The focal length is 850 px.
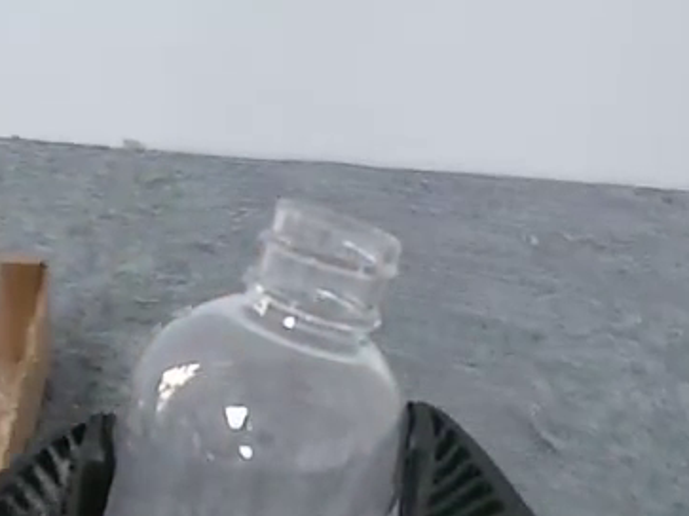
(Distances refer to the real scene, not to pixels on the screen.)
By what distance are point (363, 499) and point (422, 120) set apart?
41.5 centimetres

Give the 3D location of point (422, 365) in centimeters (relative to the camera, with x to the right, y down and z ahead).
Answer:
(3.6, 5.0, 40.0)

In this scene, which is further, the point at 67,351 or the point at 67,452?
the point at 67,351

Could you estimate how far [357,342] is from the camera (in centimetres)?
12.8

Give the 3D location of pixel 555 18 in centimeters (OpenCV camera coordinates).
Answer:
(11.8, -13.5, 49.4)

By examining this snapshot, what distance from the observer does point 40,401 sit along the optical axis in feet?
1.14

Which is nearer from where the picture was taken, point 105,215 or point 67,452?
point 67,452

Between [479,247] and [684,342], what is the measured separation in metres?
0.11

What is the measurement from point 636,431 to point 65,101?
352 millimetres

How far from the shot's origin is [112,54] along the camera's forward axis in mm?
478

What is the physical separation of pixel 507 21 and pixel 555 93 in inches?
2.26

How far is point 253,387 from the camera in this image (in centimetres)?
12.3

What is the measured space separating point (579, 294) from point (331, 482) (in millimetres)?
362

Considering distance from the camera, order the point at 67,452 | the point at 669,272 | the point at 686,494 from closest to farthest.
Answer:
the point at 67,452, the point at 686,494, the point at 669,272

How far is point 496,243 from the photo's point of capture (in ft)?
1.61

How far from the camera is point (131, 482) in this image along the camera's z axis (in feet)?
0.40

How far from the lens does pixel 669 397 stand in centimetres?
40.9

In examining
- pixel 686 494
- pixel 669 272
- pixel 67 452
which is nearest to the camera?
pixel 67 452

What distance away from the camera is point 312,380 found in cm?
12.5

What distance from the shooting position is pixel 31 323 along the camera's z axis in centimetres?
32.1

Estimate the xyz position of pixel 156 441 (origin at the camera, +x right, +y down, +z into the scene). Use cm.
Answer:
(-2.7, 2.7, 12.2)

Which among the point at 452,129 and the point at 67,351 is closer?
the point at 67,351

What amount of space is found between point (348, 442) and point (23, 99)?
16.84 inches
